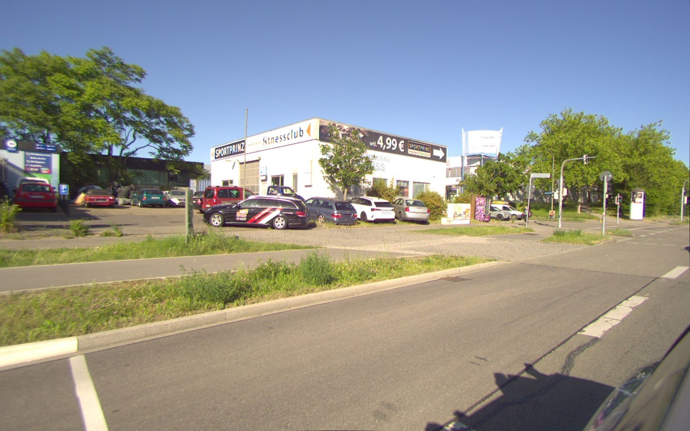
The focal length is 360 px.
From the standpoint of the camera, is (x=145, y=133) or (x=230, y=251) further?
(x=145, y=133)

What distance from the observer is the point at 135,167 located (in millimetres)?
42555

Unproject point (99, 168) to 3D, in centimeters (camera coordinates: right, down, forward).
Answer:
(-2746, -472, 4064)

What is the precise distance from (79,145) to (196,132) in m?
12.6

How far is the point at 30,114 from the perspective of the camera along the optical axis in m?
28.1

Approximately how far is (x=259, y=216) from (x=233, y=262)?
7.98 metres

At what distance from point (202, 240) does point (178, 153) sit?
35.0 metres

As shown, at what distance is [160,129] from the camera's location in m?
37.9

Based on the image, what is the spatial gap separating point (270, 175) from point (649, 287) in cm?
2395

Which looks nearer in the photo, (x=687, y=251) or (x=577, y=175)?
(x=687, y=251)

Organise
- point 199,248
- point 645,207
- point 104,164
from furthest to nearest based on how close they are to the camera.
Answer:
point 645,207 → point 104,164 → point 199,248

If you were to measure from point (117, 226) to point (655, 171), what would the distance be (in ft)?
218

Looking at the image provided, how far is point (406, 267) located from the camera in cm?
827

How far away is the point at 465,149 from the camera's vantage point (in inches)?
2600

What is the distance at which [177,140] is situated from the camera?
42.5 m

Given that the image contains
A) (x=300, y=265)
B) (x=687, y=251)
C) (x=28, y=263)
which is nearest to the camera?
(x=300, y=265)

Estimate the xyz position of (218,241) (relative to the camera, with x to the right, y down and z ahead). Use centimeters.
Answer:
(-348, 84, 1022)

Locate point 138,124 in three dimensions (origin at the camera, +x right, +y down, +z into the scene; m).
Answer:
(-20.08, -8.27, 35.44)

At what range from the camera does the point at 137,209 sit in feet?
79.1

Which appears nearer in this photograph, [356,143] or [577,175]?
[356,143]

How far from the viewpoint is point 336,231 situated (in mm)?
15300

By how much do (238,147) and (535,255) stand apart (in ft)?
84.6

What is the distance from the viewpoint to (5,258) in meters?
7.27
